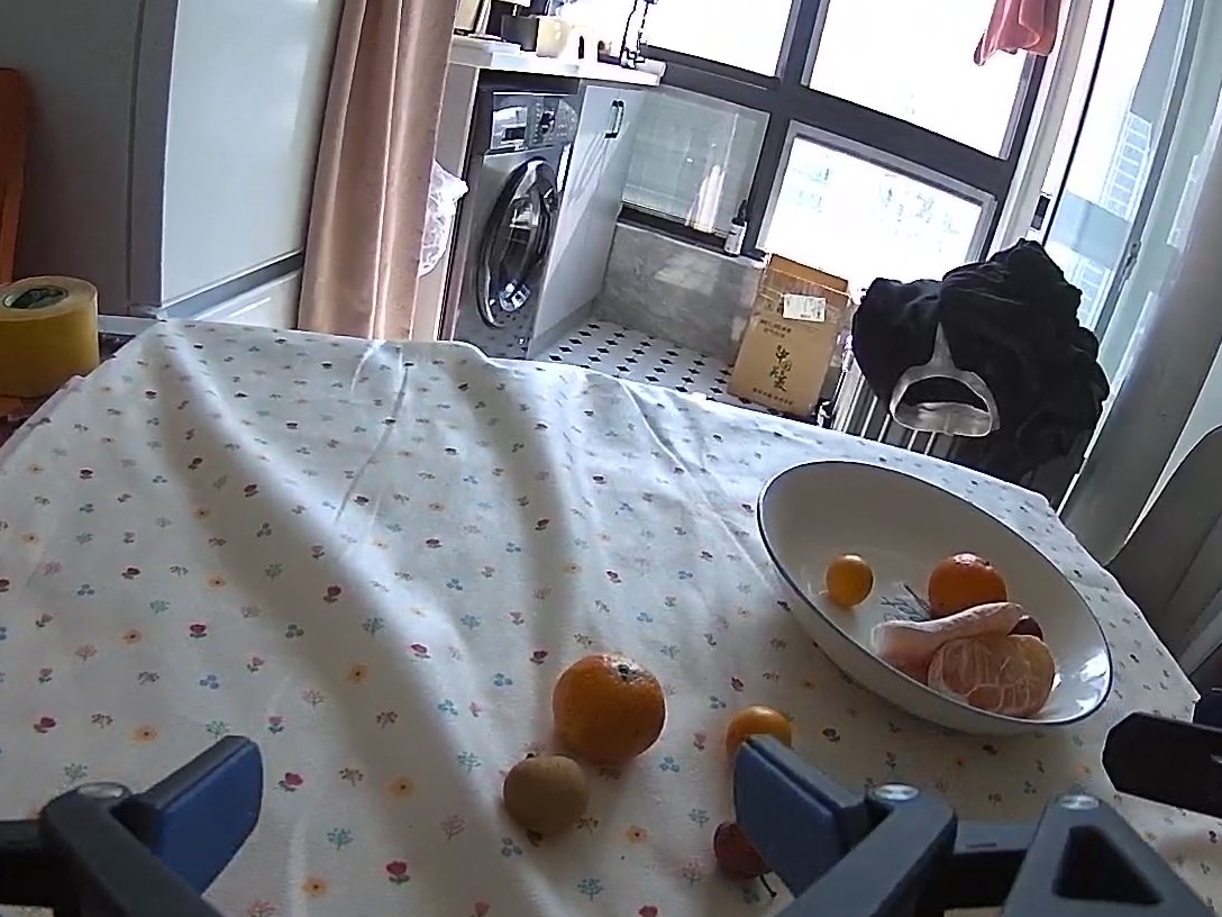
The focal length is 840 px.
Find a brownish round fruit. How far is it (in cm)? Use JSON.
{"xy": [544, 792], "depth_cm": 25.1}
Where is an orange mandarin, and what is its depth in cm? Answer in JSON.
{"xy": [608, 707], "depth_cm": 27.8}
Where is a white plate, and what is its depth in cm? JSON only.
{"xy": [802, 497], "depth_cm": 41.9}
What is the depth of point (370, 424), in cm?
46.2
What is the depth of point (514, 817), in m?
0.26
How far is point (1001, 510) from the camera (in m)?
0.54
